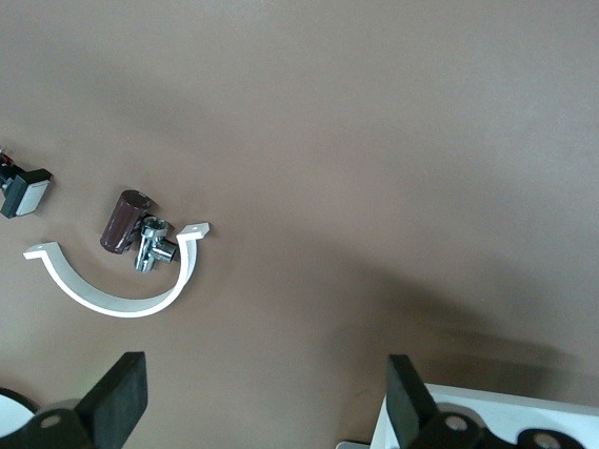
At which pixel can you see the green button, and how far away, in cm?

This image doesn't seem to have a green button in it.

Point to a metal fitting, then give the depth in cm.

<152, 247>, 41 cm

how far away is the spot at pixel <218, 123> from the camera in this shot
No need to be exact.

37 cm

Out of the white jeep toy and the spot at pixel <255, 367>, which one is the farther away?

I can't find the white jeep toy in this picture.

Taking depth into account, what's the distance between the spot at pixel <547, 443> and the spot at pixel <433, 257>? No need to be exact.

32 cm

